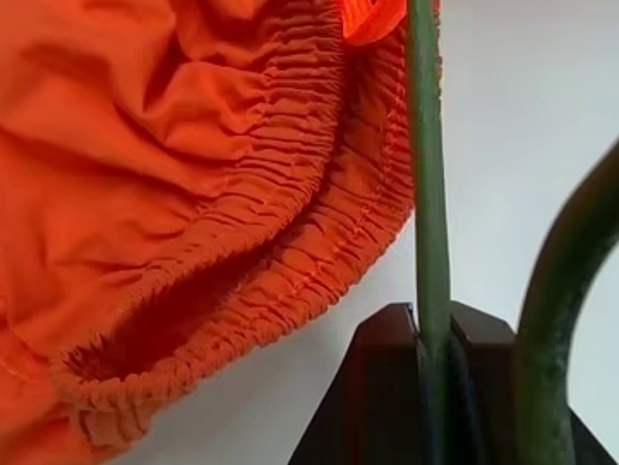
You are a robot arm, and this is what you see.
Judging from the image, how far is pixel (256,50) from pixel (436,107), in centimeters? About 6.0 cm.
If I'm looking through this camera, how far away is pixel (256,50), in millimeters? 133 mm.
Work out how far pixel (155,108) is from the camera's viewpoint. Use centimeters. Maybe 13.3 cm.
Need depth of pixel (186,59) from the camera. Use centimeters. 13.8 cm.
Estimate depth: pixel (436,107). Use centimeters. Close to 8.2 cm.
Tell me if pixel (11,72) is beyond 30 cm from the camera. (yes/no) No.
